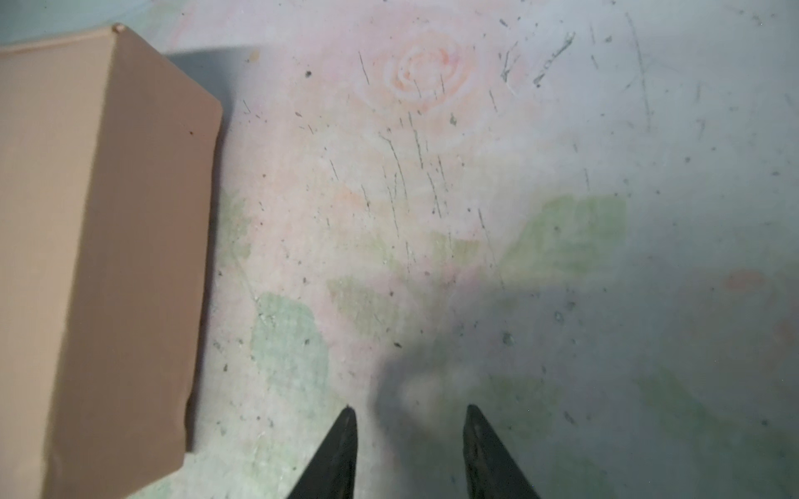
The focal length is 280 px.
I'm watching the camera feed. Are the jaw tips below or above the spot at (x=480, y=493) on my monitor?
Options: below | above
above
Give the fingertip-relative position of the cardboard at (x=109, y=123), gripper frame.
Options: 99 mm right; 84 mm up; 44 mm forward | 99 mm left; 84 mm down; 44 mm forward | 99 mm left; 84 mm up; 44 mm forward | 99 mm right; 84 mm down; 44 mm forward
99 mm left; 84 mm up; 44 mm forward
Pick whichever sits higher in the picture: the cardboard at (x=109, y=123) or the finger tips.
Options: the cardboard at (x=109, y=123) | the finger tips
the cardboard at (x=109, y=123)
